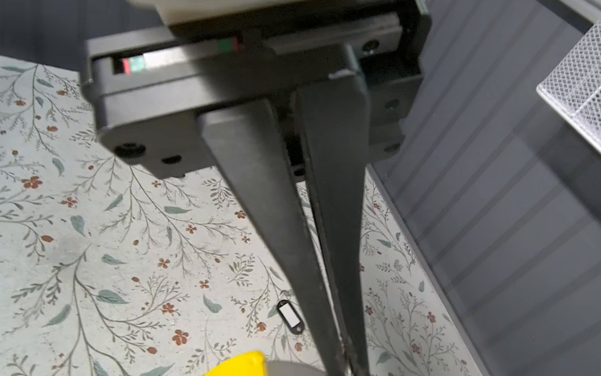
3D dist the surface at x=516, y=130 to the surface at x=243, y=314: 50 centimetres
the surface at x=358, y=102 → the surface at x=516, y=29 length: 61 centimetres
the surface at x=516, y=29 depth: 54 centimetres
